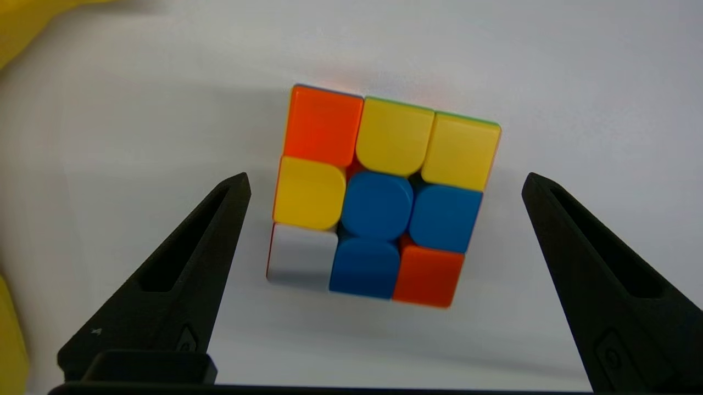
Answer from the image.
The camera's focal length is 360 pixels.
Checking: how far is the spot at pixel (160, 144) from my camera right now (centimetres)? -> 17.0 cm
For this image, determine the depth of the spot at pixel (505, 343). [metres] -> 0.203 m
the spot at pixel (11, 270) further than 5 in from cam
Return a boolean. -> true
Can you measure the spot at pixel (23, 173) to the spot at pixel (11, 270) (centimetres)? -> 5.1 cm
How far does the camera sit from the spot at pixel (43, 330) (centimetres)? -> 18.3 cm
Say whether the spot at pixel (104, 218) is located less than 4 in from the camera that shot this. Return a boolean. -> false
